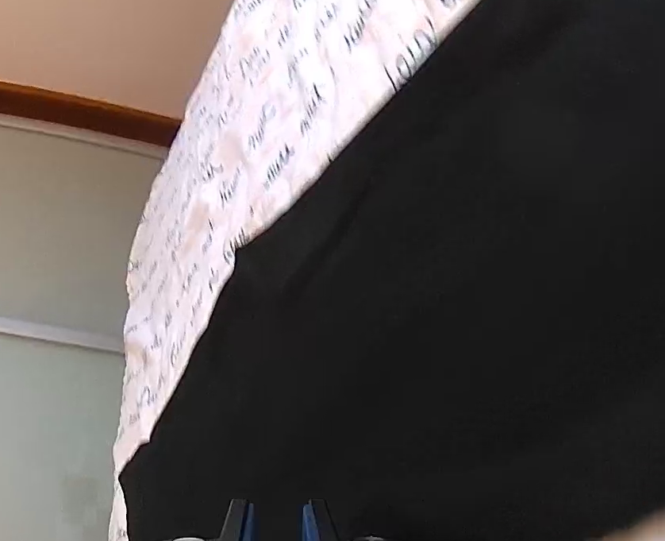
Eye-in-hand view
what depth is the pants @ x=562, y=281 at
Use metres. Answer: Approx. 0.132 m.
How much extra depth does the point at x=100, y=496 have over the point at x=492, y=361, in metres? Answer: Approx. 0.840 m.
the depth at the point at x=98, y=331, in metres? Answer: Approx. 1.223 m.
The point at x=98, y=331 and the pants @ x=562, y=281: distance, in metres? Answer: Approx. 1.234 m.
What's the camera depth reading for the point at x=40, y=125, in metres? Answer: Approx. 1.569 m.
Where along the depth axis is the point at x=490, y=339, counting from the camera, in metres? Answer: Approx. 0.149 m.
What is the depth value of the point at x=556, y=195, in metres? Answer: Approx. 0.136 m.
